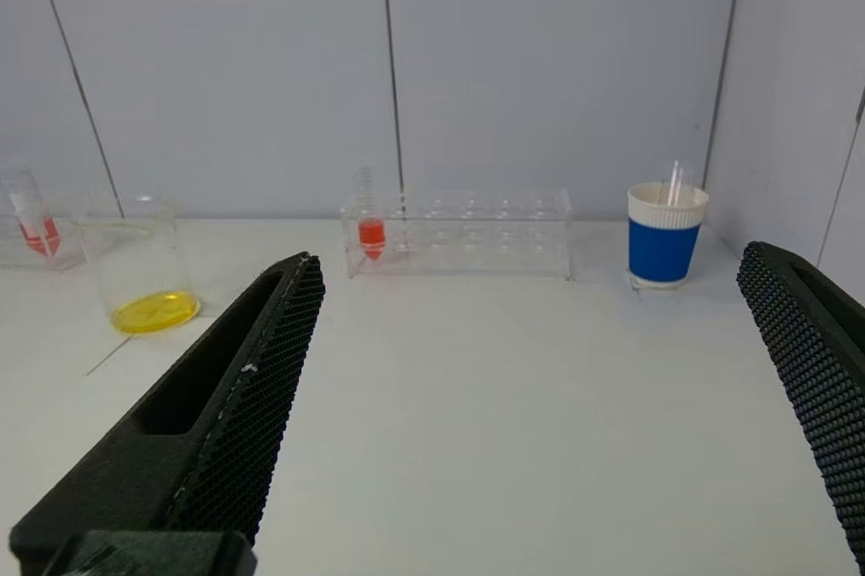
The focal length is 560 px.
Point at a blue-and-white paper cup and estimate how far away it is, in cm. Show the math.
Location: (664, 226)
Edge pixels: (629, 235), (697, 235)
Size in pixels = 697 - 629 = 68 px
Physical size: about 6.3 cm
Depth = focal length * physical size / size in pixels = 560 * 6.3 / 68 = 51.9 cm
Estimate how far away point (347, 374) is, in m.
0.44
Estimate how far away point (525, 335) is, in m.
0.48
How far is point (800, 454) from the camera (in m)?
0.36
